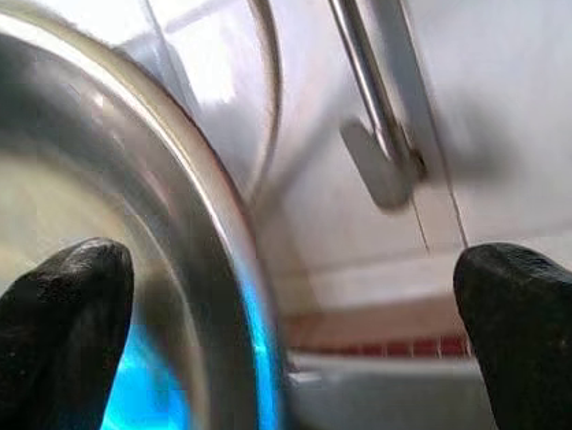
the point at (556, 203) depth (from camera): 395 millimetres
the point at (7, 240) depth from viewpoint: 125 millimetres
the point at (531, 270) z-depth: 86 millimetres
farther item, the point at (429, 74) vs the point at (552, 282): the point at (429, 74)
3D distance between the point at (7, 240) and the point at (552, 282): 112 millimetres
